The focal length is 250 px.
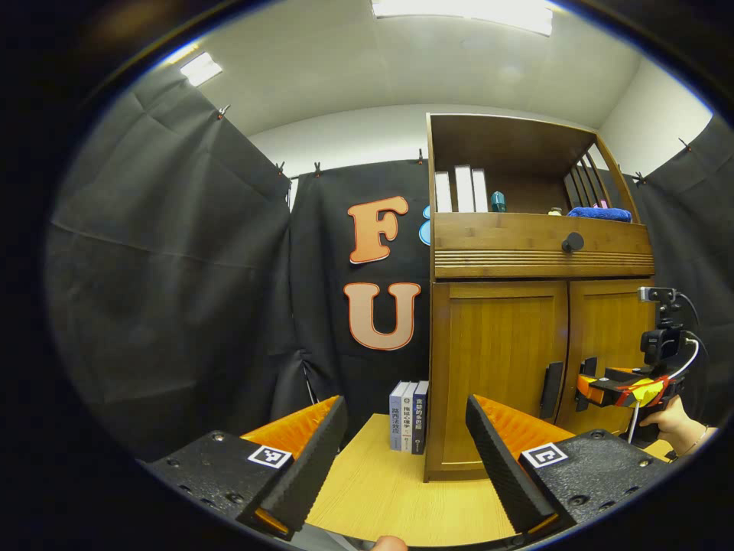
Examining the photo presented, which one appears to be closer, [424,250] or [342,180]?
[424,250]

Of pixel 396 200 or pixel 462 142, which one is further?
pixel 396 200

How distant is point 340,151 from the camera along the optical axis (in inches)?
83.60

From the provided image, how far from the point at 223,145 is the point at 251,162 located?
0.636 ft

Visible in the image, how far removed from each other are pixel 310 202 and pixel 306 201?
22 millimetres

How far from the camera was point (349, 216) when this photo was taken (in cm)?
110.0

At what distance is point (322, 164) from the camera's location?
1.304m

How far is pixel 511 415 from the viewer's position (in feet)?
0.320

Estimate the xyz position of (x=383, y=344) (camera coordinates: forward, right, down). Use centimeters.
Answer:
(100.4, 6.4, 33.5)

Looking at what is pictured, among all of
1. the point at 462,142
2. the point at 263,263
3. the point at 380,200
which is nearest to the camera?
the point at 462,142

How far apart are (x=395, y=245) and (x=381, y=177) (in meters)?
0.428

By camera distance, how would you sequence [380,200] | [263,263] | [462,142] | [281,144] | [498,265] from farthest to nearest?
[281,144], [380,200], [263,263], [462,142], [498,265]

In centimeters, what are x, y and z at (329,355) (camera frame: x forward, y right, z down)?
(104.5, -18.1, 40.5)

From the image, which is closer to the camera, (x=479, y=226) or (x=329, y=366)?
(x=479, y=226)

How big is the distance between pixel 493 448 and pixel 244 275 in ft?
2.876

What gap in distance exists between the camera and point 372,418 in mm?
877

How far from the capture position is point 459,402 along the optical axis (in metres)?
0.402

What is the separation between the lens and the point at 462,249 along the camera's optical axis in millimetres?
436

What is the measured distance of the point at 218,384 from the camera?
1.884ft

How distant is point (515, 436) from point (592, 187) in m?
0.881

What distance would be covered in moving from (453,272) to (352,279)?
663mm

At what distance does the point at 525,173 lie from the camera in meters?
0.768

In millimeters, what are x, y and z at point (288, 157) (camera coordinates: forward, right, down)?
(2278, -900, -1428)
